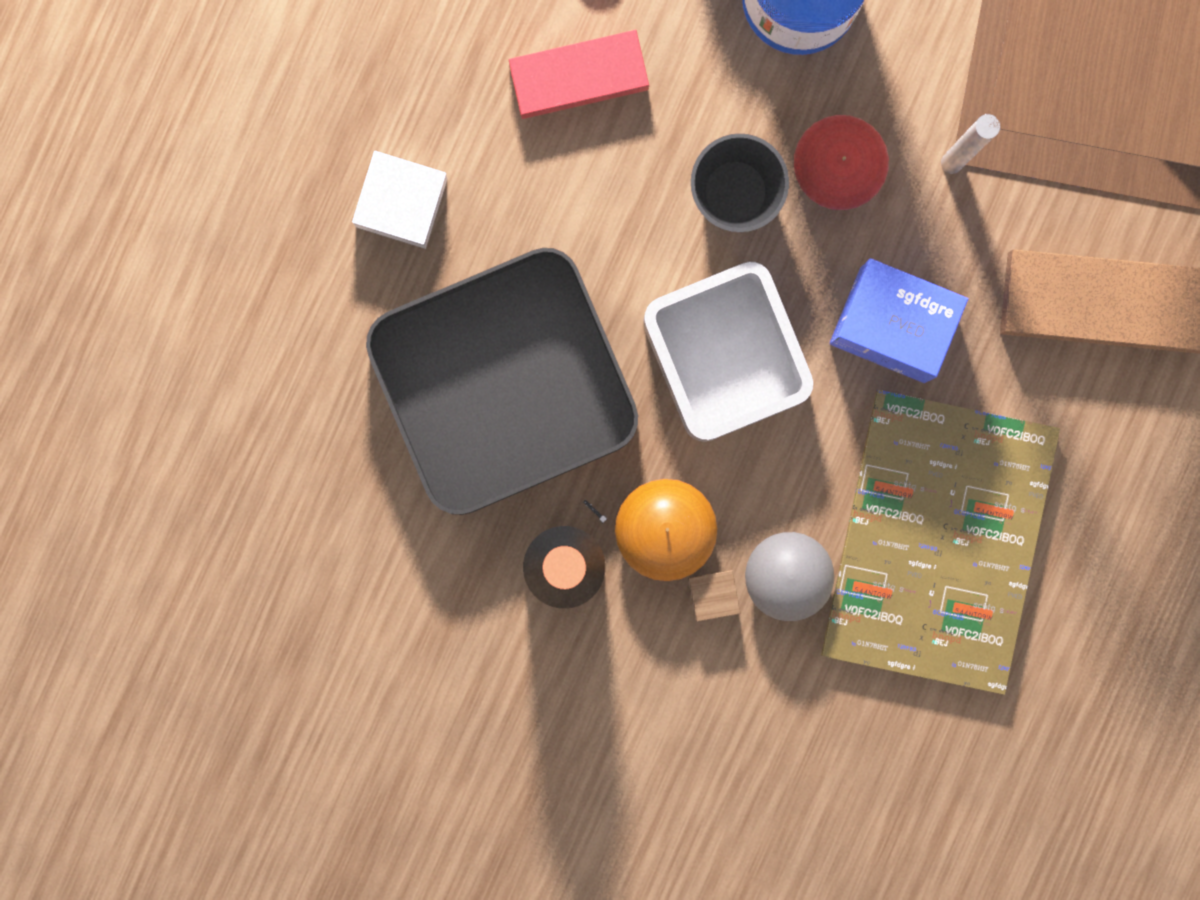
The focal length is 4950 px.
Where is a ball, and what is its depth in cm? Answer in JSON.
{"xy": [789, 576], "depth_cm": 366.1}
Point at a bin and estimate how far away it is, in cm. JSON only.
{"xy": [502, 381], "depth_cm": 372.6}
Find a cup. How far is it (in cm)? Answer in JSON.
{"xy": [739, 182], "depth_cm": 373.0}
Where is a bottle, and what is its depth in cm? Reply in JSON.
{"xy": [564, 567], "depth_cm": 349.6}
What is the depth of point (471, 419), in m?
3.726
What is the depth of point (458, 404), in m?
3.726
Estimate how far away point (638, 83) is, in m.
3.698
